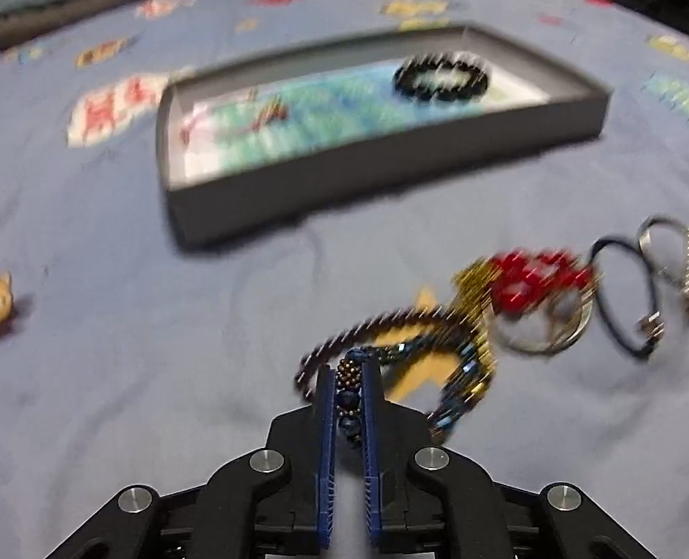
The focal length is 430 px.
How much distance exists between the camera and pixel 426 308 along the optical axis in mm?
172

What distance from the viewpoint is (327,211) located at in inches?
8.62

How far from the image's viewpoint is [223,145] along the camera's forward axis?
0.281m

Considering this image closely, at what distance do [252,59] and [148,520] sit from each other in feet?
1.157

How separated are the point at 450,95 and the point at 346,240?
0.176 m

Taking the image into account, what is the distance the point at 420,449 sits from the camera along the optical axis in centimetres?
8.1

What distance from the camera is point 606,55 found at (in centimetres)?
40.6

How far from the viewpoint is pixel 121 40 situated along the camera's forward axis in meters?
0.574

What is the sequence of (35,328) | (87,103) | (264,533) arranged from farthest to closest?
(87,103)
(35,328)
(264,533)

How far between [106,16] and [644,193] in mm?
1091

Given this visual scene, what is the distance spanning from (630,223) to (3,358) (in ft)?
1.072

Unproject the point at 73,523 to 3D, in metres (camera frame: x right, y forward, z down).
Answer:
(-0.097, 0.112, 0.088)

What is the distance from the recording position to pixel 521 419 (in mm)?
144

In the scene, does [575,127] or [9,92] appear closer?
[575,127]

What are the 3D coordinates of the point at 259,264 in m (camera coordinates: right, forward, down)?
(-0.040, 0.199, -0.007)

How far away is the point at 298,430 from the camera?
0.094 metres

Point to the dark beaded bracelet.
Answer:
(386,349)

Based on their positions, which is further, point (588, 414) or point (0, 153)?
point (0, 153)
